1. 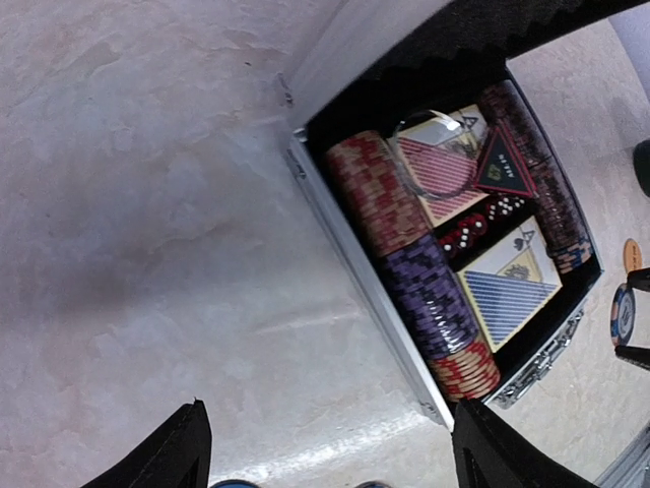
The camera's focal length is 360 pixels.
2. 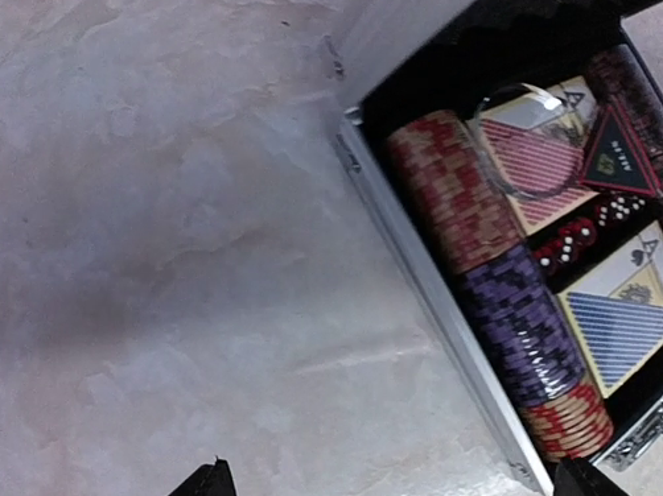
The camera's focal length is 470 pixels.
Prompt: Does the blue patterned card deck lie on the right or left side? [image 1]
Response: right

